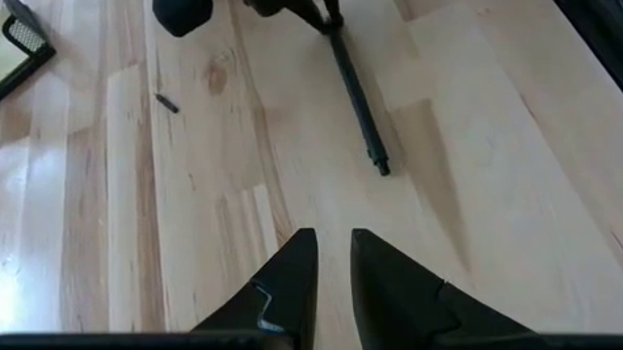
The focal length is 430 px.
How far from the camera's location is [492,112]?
27.1 centimetres

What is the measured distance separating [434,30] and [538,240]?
163 mm

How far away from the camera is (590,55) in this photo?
267mm

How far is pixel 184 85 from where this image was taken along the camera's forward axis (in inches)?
14.19

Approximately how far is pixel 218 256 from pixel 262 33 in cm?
19.0

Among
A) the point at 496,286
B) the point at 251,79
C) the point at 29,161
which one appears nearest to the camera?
the point at 496,286

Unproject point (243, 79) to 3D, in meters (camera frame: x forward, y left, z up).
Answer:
(0.343, 0.055, 0.078)

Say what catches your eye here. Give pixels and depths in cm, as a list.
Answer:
- dark stick (358,102): 29.8 cm

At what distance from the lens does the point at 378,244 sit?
0.312 ft

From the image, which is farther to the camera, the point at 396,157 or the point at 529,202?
the point at 396,157

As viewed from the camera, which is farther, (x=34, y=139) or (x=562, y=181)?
(x=34, y=139)

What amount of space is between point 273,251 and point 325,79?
0.438 feet

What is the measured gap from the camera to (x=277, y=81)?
1.091ft

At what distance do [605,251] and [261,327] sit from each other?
0.228 meters

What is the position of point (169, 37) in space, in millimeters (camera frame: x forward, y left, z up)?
(391, 132, 128)

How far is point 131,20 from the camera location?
0.419m

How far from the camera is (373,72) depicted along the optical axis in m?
0.309

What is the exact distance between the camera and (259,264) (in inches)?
10.83
